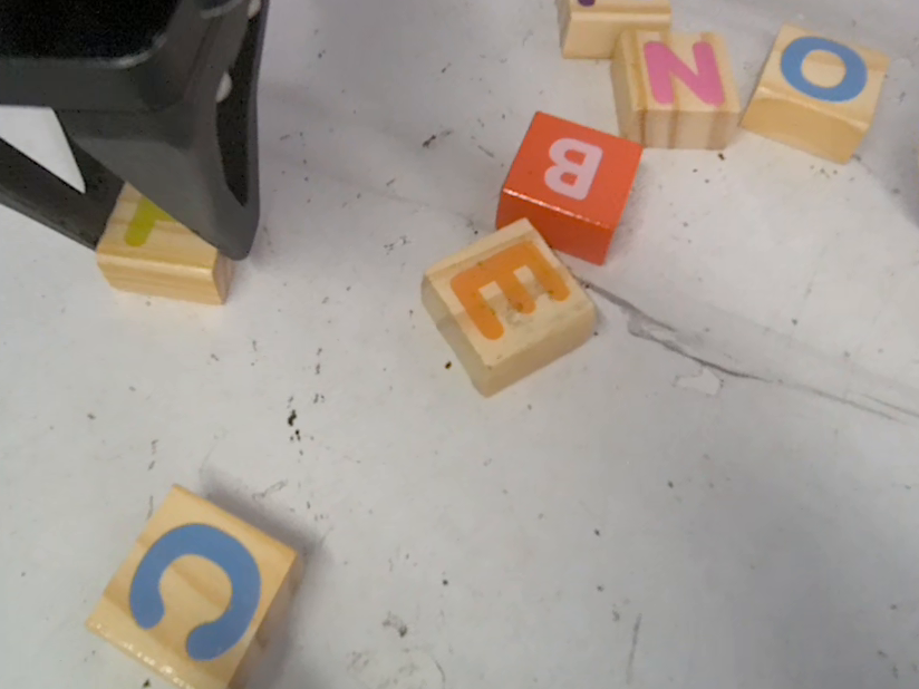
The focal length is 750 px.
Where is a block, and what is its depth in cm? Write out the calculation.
Location: (193, 602)
Edge pixels: (128, 557), (270, 638)
Size in pixels = sqrt((270 - 128)^2 + (638 - 557)^2) = 163 px
Real size ≈ 3.1 cm
Depth = focal length * real size / size in pixels = 750 * 3.1 / 163 = 14.3 cm
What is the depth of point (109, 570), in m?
0.16
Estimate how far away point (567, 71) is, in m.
0.23
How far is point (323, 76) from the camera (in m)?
0.23
